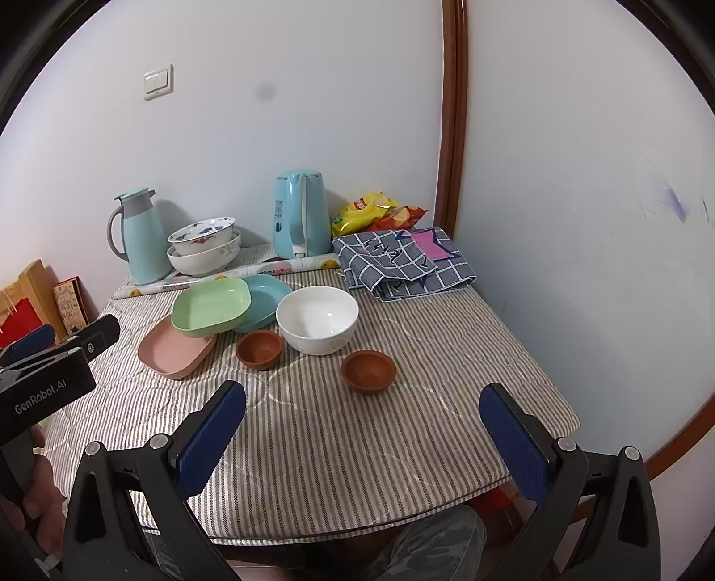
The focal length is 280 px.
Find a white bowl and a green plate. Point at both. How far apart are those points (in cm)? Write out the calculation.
White bowl: pixel (316, 319), depth ~ 44.1 cm
Green plate: pixel (212, 307), depth ~ 43.8 cm
Gap in the image plane ~ 19.3 cm
Depth gap = 44.1 - 43.8 = 0.3 cm
Distance = sqrt(gap in the image plane**2 + depth gap**2) = sqrt(19.3**2 + 0.3**2) = 19.3 cm
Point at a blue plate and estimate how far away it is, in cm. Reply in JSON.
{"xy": [267, 291], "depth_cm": 52.2}
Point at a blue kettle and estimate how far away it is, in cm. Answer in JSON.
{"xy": [301, 221], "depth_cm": 53.0}
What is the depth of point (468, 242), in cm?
75.0
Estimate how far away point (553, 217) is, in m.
0.43
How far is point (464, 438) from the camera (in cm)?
29.9
